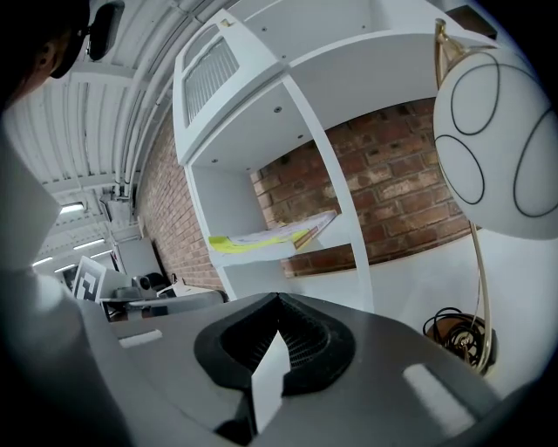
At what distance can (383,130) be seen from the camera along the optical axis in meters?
0.300

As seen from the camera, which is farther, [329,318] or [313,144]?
[313,144]

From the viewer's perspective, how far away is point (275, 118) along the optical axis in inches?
8.50

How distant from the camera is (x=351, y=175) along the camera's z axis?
1.252 ft

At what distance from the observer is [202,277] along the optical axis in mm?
958

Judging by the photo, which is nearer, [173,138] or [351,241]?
[351,241]

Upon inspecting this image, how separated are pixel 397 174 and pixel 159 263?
102.78 inches

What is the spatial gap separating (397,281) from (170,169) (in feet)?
5.165

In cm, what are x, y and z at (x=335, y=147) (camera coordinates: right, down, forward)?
(18.3, -26.2, 38.3)

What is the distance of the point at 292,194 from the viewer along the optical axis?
48.7cm

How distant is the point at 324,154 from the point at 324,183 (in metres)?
0.310

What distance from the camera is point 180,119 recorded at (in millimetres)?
231

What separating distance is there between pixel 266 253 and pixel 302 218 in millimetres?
362

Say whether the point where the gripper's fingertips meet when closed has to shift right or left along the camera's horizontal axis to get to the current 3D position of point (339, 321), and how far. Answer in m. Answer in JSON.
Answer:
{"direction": "right", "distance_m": 0.039}

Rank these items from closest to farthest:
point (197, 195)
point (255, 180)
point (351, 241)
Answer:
point (351, 241) < point (197, 195) < point (255, 180)

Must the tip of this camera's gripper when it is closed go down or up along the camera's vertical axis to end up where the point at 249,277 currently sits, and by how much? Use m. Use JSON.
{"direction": "down", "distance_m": 0.082}

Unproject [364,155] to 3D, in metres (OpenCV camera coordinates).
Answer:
(0.269, -0.223, 0.348)

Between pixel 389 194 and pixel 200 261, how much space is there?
1189 millimetres

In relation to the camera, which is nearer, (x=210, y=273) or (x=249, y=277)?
(x=249, y=277)

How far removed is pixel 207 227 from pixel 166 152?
129.4 centimetres

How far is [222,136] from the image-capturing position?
0.712 feet

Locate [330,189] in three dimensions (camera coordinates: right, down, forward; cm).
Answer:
(17.1, -12.5, 42.1)

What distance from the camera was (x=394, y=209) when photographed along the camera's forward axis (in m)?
0.340

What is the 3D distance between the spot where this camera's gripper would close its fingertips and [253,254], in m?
0.062

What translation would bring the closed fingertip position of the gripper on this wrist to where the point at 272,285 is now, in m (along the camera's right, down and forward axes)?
(-0.017, 0.137, 0.288)

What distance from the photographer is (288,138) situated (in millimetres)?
302

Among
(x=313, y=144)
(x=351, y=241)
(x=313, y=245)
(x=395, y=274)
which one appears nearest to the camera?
(x=351, y=241)
